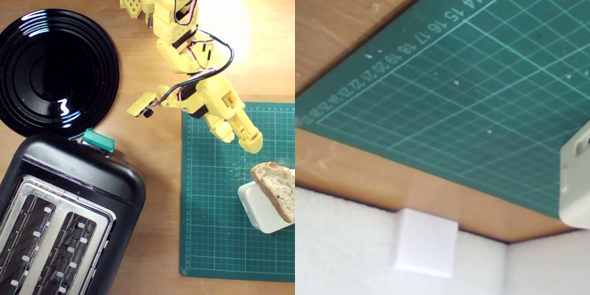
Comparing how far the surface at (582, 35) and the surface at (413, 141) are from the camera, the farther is the surface at (413, 141).
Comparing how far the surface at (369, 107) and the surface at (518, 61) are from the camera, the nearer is the surface at (518, 61).
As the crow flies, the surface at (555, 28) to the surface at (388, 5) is 90 millimetres.
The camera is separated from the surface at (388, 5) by 271 millimetres.
